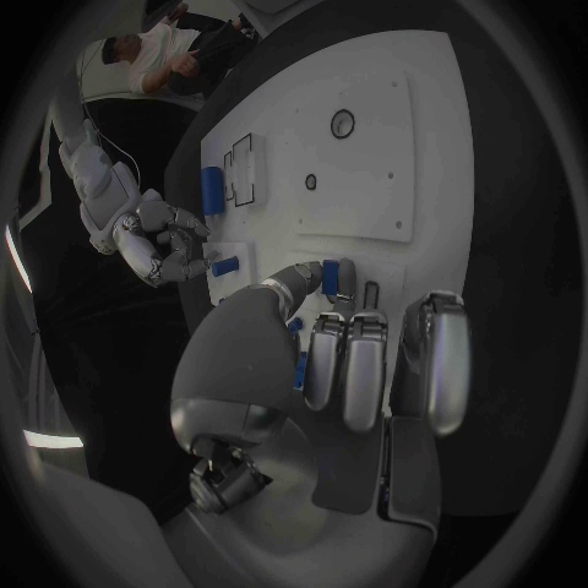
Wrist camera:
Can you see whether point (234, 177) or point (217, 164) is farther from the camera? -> Point (217, 164).
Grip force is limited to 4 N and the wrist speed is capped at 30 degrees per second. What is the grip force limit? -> 4 N
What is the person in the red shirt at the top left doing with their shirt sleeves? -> The shirt is white, not red
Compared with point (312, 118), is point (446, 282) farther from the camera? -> No.
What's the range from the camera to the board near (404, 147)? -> 8.9 centimeters.
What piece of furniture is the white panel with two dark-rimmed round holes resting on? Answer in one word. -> Table
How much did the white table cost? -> Can't tell from the photo
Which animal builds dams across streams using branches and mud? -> The beaver
